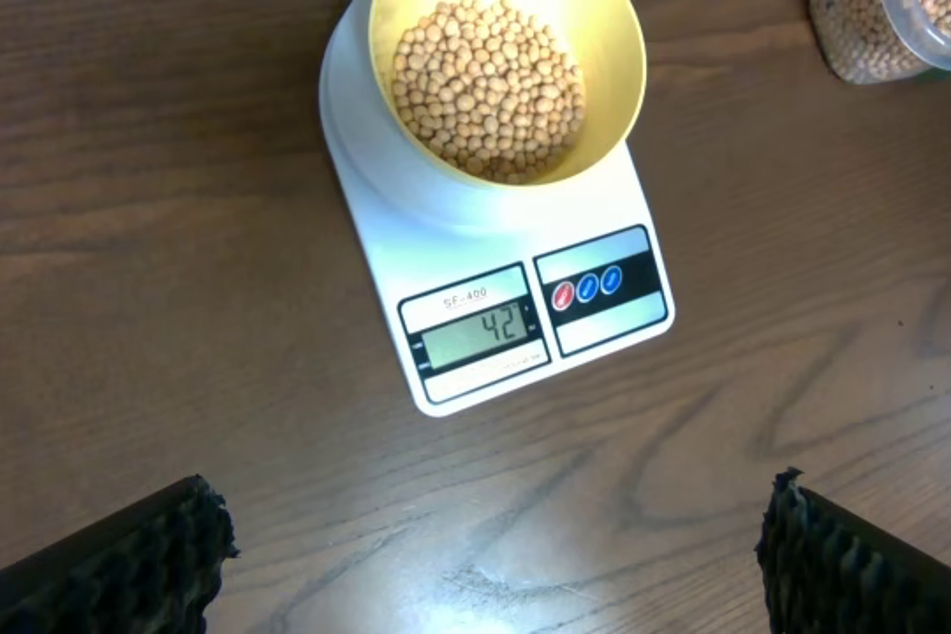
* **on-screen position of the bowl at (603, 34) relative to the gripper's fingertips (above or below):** above
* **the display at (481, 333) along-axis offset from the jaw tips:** 19 cm
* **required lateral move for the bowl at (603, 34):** right
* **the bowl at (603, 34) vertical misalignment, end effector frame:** up 7 cm
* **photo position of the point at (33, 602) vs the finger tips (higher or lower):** lower
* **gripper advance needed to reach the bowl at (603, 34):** 23 cm
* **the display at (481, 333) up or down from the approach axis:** down
